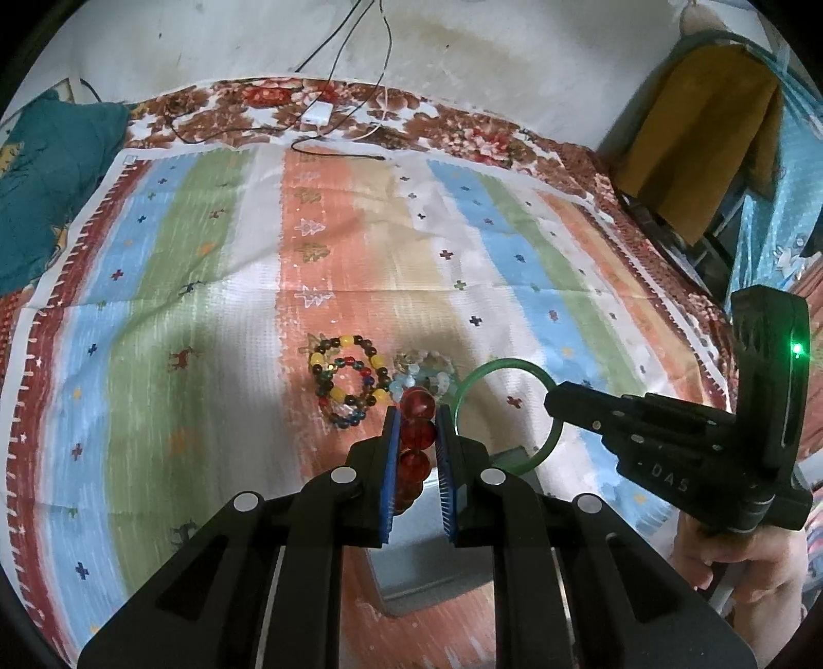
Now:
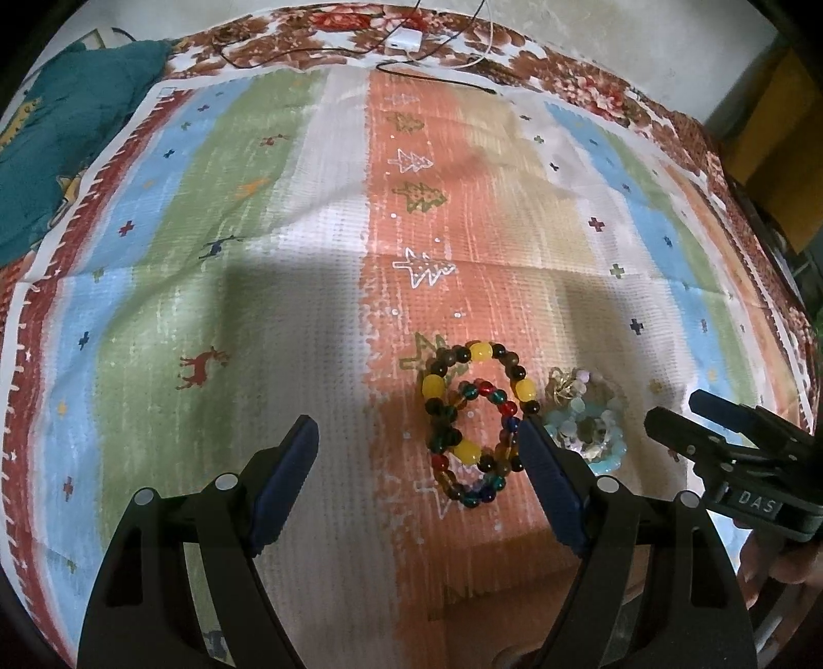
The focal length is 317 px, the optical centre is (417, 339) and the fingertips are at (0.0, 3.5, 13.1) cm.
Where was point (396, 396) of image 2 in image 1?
[297, 368]
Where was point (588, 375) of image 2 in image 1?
[427, 352]
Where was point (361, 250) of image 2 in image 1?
[276, 288]
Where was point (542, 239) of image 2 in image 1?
[398, 271]
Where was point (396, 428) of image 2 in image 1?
[297, 385]
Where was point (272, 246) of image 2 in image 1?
[223, 287]
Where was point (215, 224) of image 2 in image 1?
[185, 274]
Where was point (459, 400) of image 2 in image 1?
[334, 368]
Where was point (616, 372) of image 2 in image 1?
[452, 350]
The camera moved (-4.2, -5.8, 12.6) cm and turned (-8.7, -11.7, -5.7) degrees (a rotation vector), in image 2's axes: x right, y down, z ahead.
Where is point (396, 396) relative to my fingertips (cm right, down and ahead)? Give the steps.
In image 1: (297, 368)
Lens distortion: small
Corrected for the turn = (297, 368) rotated by (8.7, 11.7, 5.7) degrees = (367, 311)
Shift in y = 311 − 396 = -85 px
Pixels from centre = 311 − 339 = -28 px
Depth = (focal length × move down − pixels from centre × move ahead) ÷ shift = (317 × (-5.8) − (-28) × 12.6) ÷ (-85) = (-1838.6 − (-352.8)) ÷ (-85) = -1485.8 ÷ (-85) = 17.5 cm
Right of the camera = (x − centre x) × depth ÷ focal length = (396 − 417) × 17.5 ÷ 317 = -1.2 cm
Down from the camera = (y − centre y) × depth ÷ focal length = (396 − 339) × 17.5 ÷ 317 = 3.1 cm
From the fingertips = (right, down, depth) − fingertips = (-1.2, 3.1, 17.5) − (0.0, 3.5, 13.1) = (-1.2, -0.4, 4.4) cm
Would closing now pinch that exact spot? no
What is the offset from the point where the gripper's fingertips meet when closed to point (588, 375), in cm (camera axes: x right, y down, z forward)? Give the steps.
In image 1: (427, 352)
Lens distortion: too large to triangulate
Estimated depth ≈ 20.2 cm
Right of the camera ≈ 12.2 cm
Down from the camera ≈ 2.6 cm
From the fingertips = (right, down, depth) − fingertips = (12.2, 2.6, 20.2) − (0.0, 3.5, 13.1) = (12.2, -0.9, 7.1) cm
Would closing now pinch that exact spot? no
